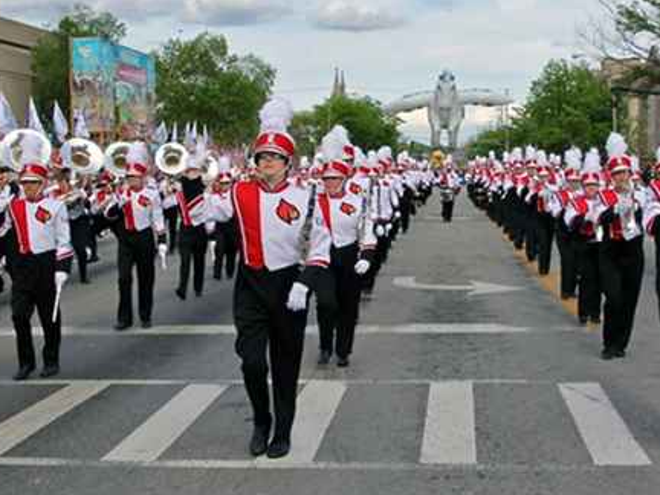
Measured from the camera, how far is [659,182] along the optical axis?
25.9ft

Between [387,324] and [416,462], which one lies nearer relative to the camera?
[416,462]

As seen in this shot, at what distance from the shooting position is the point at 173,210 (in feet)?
76.2

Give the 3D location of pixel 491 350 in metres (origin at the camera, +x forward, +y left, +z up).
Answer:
(11.94, -1.62, -1.04)

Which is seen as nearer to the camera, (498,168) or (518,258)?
(518,258)

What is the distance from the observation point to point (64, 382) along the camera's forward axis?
10564 mm

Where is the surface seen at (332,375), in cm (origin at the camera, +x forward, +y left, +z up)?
(1073, -2, -114)

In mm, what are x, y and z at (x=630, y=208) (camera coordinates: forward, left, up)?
(11409, -2916, 377)

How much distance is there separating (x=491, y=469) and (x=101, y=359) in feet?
18.9

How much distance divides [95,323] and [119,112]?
6447 cm

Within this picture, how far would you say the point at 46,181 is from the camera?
11.7 m

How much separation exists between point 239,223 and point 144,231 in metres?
6.70

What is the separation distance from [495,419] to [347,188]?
4.15 meters

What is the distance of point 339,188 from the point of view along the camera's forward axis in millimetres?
11680

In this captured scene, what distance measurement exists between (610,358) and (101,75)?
217ft

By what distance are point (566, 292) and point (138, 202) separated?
5959 mm

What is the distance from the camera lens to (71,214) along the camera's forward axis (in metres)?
20.2

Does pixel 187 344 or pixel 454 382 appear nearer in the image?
pixel 454 382

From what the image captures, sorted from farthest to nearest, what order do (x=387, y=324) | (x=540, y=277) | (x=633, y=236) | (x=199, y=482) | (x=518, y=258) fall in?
1. (x=518, y=258)
2. (x=540, y=277)
3. (x=387, y=324)
4. (x=633, y=236)
5. (x=199, y=482)

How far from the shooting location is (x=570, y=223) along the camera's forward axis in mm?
13381

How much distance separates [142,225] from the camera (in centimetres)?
1418

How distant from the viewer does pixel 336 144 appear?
40.1ft

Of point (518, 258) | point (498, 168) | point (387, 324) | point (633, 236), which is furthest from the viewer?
point (498, 168)
